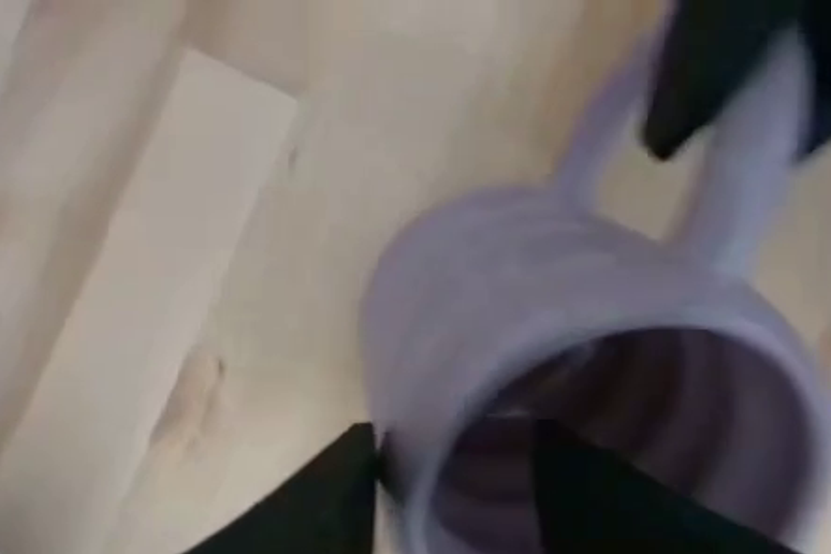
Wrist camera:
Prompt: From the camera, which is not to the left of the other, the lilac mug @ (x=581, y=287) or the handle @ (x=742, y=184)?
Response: the handle

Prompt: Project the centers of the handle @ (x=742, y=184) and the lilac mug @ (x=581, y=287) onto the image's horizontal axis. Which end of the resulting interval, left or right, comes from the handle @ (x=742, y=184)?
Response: right

